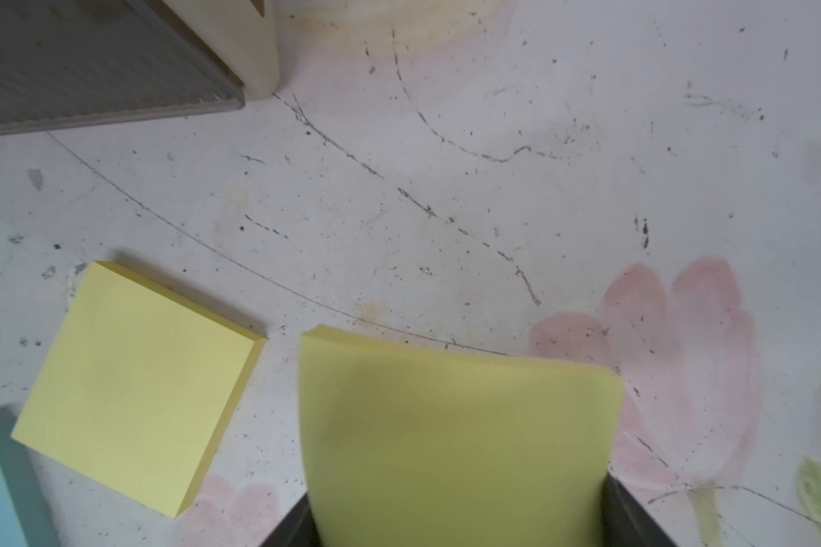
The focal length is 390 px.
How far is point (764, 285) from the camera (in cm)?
18.0
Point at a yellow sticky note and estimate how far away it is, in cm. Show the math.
Position in the image: (148, 366)
Endpoints: (51, 346), (225, 427)
Span in the image = sqrt((225 - 51)**2 + (427 - 346)**2) = 192 px
Physical span ~ 7.9 cm
Distance from the camera = focal length * physical span / span in the image = 390 * 7.9 / 192 = 16.0 cm
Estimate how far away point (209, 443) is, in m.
0.16
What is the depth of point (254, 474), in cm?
17.3
